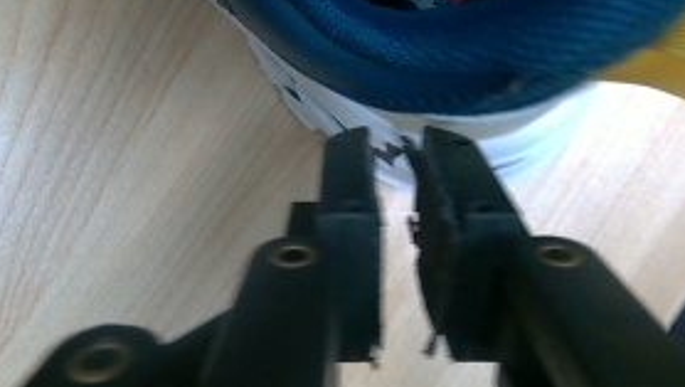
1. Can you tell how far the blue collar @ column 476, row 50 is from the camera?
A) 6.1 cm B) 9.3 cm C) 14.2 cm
B
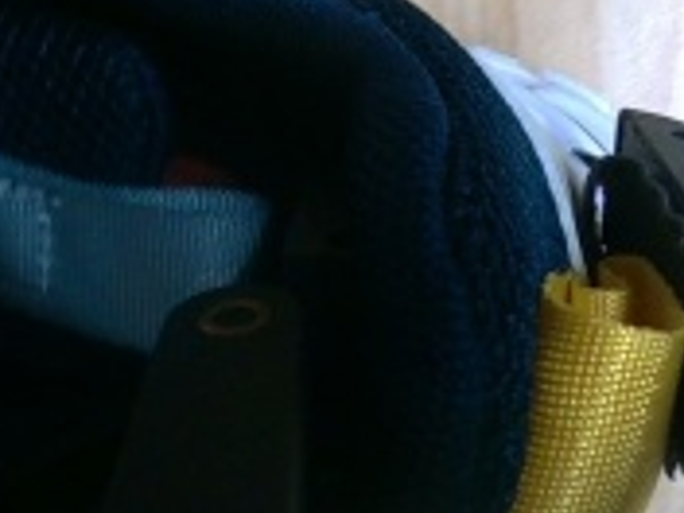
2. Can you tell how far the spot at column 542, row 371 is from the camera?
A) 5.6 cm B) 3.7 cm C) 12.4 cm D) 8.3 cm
D
